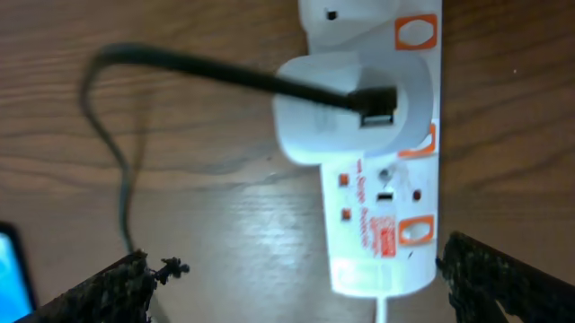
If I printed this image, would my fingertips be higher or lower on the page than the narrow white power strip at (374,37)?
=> lower
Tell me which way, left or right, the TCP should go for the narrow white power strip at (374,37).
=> right
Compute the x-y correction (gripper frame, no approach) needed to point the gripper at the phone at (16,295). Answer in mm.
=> 278mm to the left; 181mm down
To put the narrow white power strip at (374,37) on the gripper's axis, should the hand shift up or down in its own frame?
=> up
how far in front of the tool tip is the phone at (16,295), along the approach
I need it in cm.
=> 14.0cm
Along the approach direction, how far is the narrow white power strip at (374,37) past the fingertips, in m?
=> 0.082m
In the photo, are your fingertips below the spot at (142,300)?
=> no
